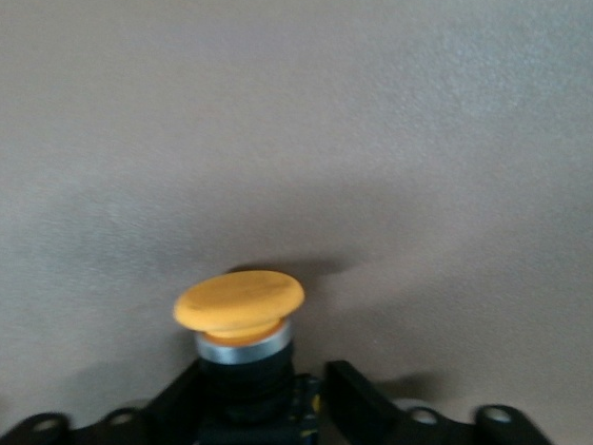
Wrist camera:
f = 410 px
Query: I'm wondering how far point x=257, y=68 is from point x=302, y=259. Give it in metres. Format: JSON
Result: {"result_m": 0.066}
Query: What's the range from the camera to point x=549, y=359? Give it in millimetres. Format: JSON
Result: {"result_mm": 138}
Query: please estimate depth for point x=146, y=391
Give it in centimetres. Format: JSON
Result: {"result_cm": 15.4}
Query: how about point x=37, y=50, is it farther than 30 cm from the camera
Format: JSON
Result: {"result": false}
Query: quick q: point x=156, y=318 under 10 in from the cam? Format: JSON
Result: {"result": true}
